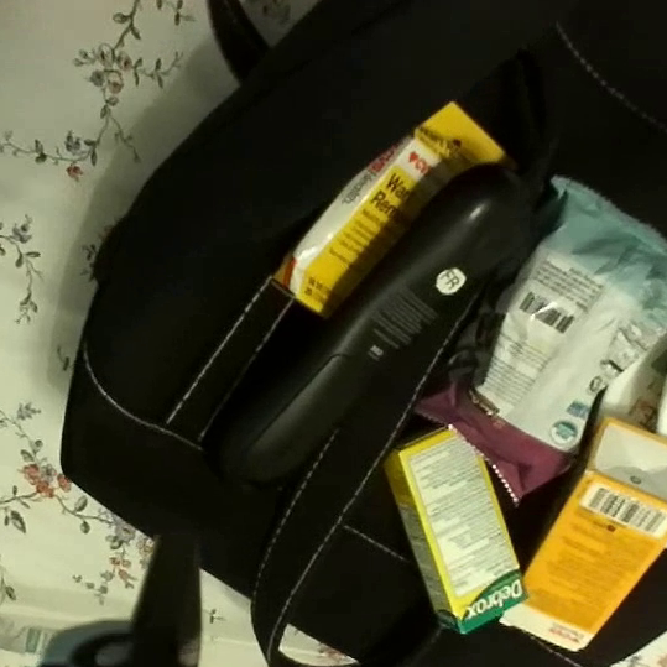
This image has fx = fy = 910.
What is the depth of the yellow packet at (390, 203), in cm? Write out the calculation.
Physical span ≈ 11.9 cm
Edges: (290, 293), (478, 126)
Apparent span = √((478 - 290)² + (293 - 126)²) = 251 px
Depth = focal length · physical span / apparent span = 910 · 11.9 / 251 = 43.1 cm
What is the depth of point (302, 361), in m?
0.418
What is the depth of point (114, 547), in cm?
57.1
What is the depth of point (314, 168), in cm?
37.4
